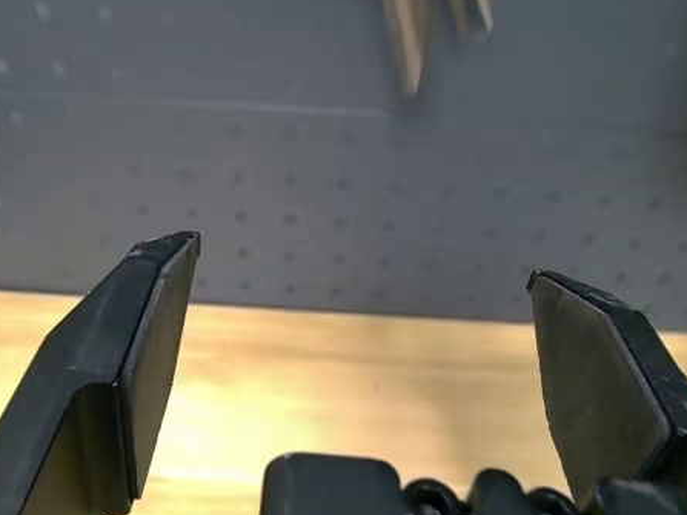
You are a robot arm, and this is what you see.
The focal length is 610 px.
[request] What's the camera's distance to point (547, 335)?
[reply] 115 millimetres
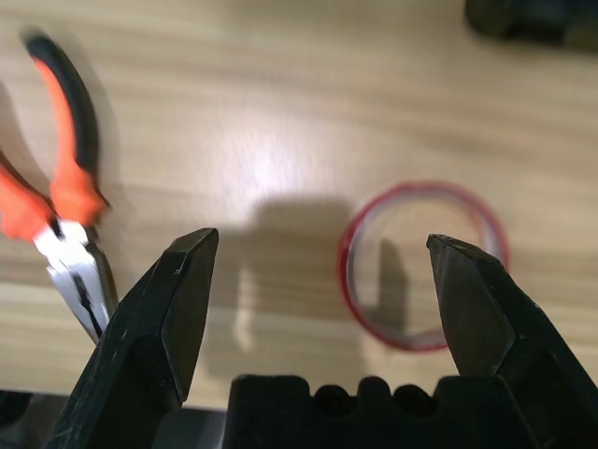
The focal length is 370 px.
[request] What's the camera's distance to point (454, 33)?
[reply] 208 millimetres
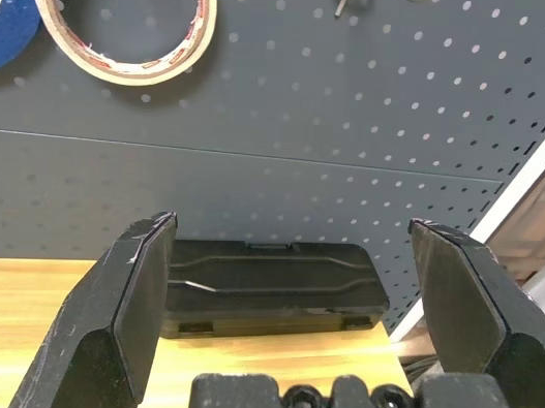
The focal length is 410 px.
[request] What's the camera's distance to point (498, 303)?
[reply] 84 millimetres
